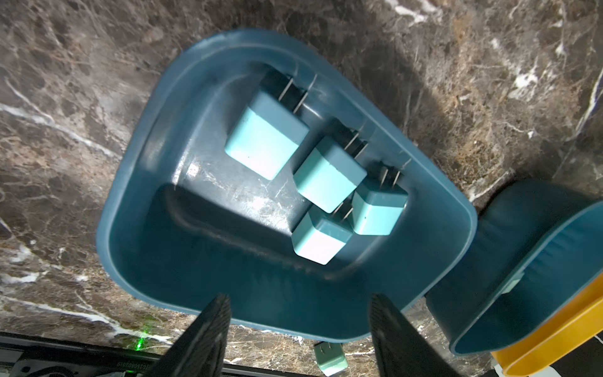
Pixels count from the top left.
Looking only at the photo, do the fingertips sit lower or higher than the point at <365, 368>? higher
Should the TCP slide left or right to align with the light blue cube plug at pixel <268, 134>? left
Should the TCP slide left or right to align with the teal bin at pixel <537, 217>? right
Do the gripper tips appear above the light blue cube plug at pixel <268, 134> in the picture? no
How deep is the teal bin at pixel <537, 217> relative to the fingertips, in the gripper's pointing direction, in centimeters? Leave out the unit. 11.0
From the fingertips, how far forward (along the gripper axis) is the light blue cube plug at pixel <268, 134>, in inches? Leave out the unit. 2.8
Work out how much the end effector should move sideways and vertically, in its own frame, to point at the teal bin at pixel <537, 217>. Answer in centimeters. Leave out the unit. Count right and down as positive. [23.8, 3.4]
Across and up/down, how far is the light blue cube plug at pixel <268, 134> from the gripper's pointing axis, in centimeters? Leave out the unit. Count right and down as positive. [-1.8, -5.4]
